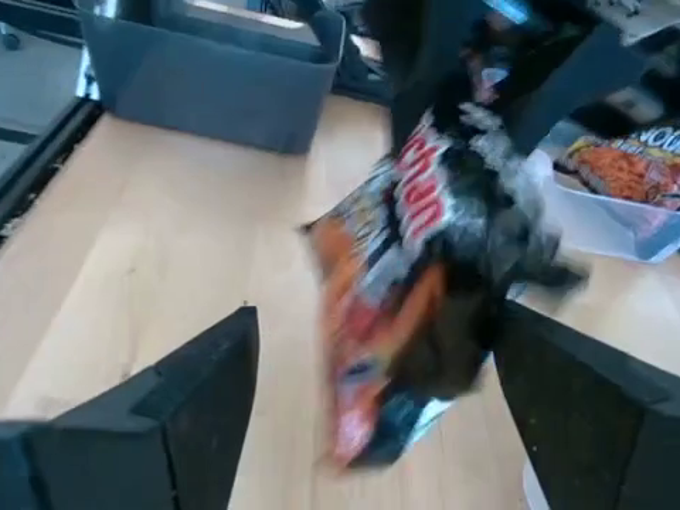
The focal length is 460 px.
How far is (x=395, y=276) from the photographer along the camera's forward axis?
11.6 centimetres

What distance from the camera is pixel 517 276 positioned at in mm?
111

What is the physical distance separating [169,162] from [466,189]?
0.922 ft

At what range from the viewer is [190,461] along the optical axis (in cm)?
6.8

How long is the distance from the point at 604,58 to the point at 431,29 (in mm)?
63

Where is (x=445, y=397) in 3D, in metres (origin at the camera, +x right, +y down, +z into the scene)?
(0.025, 0.034, 0.112)

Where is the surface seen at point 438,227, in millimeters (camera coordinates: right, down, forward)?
(24, -7, 113)

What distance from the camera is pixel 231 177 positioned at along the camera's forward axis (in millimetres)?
350

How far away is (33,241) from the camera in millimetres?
264

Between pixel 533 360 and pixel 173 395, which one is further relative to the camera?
pixel 533 360

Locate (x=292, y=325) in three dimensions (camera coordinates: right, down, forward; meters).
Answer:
(-0.028, 0.041, 0.268)

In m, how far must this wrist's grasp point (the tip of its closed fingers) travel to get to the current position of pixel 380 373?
0.011

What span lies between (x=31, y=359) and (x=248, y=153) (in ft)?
0.728

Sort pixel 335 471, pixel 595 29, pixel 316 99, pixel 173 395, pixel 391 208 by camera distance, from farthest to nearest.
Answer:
1. pixel 316 99
2. pixel 335 471
3. pixel 595 29
4. pixel 391 208
5. pixel 173 395

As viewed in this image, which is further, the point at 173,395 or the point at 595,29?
the point at 595,29

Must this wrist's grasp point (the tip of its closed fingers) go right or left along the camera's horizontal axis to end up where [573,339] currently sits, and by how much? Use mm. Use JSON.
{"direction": "right", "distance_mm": 36}

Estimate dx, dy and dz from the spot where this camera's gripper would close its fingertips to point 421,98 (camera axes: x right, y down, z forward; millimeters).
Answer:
(21, -70, 44)

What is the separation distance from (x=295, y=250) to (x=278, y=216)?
0.034 m

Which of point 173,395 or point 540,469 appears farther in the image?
point 540,469

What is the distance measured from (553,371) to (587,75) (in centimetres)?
12.7

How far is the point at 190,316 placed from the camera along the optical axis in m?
0.254

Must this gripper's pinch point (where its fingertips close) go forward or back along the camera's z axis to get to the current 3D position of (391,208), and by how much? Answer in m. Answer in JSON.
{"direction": "forward", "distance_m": 0.023}

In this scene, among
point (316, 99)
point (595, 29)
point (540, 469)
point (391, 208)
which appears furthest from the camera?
point (316, 99)

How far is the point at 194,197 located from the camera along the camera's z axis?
32.4cm

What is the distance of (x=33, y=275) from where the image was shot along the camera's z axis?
24.8 cm

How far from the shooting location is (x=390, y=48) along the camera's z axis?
0.173 m
